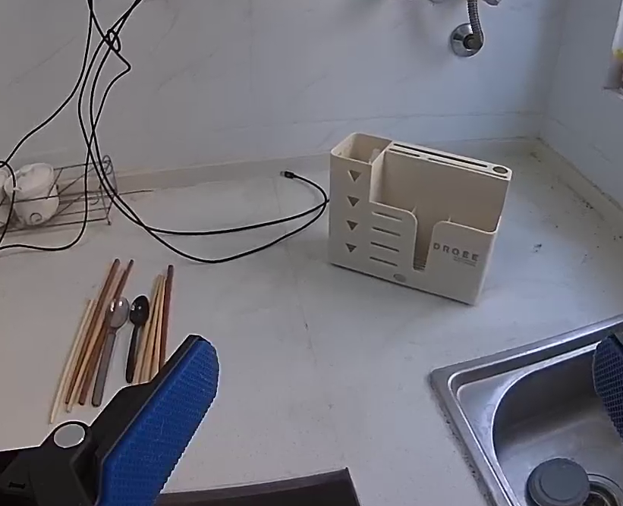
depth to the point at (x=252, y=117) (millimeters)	787
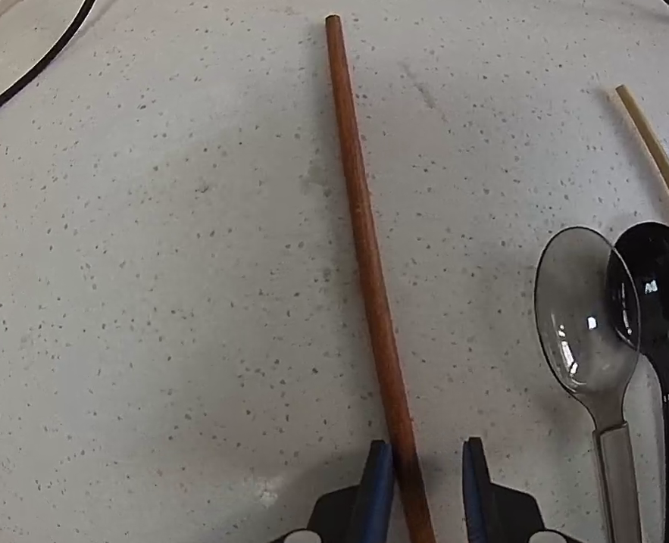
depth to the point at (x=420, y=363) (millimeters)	126
